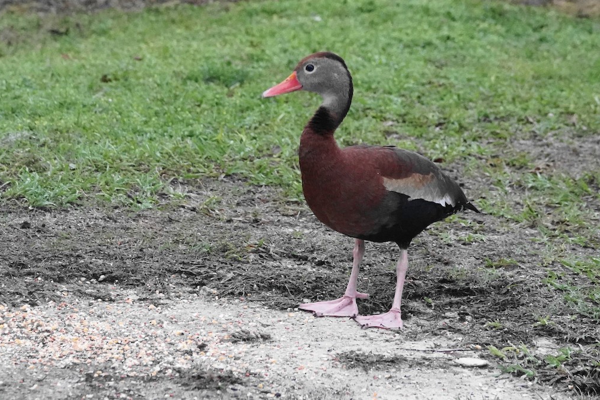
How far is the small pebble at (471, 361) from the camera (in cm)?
746.9
